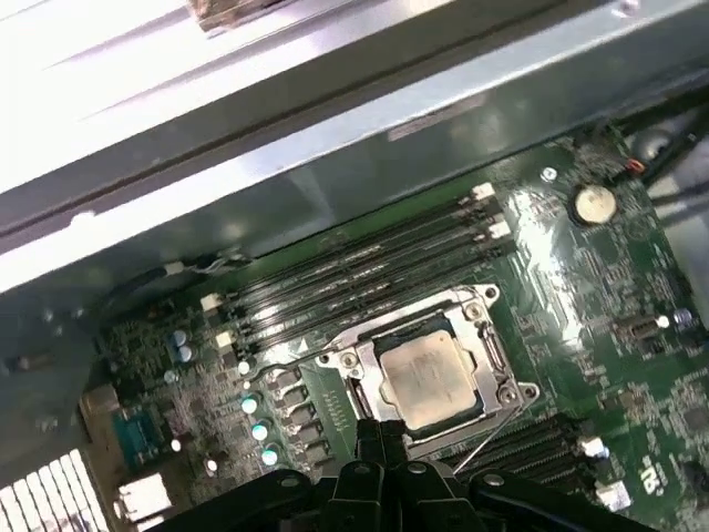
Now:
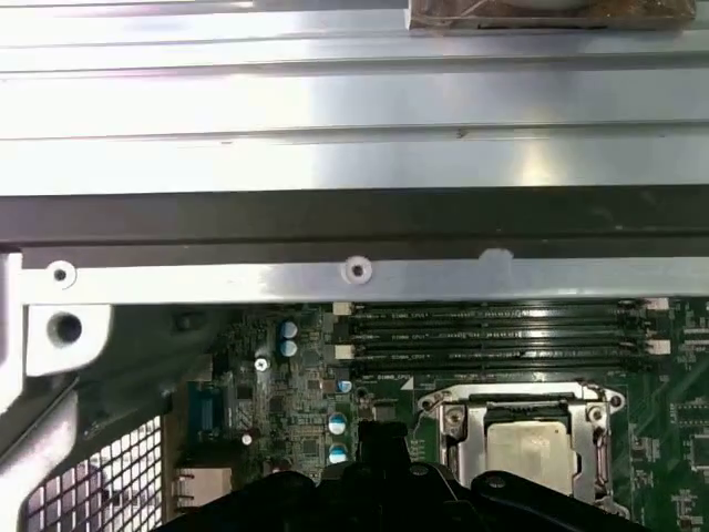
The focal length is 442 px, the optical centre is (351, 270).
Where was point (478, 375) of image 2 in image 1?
[359, 315]
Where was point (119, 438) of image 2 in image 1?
[22, 477]
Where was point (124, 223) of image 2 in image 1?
out of view
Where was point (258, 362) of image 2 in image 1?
[167, 375]
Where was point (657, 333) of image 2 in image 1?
[493, 218]
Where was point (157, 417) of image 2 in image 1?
[74, 450]
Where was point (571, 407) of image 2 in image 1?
[447, 313]
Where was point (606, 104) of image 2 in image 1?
hidden
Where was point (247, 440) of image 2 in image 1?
[177, 445]
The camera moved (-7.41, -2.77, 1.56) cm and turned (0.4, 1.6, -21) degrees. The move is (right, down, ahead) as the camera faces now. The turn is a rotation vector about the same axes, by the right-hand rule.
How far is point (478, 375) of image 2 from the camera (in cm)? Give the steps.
Match in image 1: (359, 315)
Lens distortion: small
With the camera's turn undone = (359, 315) rotated by (-0.4, -1.6, 21) degrees = (330, 316)
Parallax in x = 330 - 478 = -148 px
Pixels from centre = 330 - 351 = -21 px
Depth = (focal length * move right - pixels from centre * move ahead) / parallax = (442 * (-7.41) - (-21) * 1.56) / (-148) = (-3275.22 - (-32.76)) / (-148) = -3242.46 / (-148) = 21.9 cm
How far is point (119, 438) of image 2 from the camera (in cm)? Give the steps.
Match in image 1: (22, 477)
Lens distortion: small
With the camera's turn undone = (22, 477) rotated by (-0.4, -1.6, 21) degrees = (-53, 348)
Parallax in x = -53 - 119 = -172 px
Pixels from centre = -53 - 351 = -404 px
Depth = (focal length * move right - pixels from centre * move ahead) / parallax = (442 * (-7.41) - (-404) * 1.56) / (-172) = (-3275.22 - (-630.24)) / (-172) = -2644.98 / (-172) = 15.4 cm
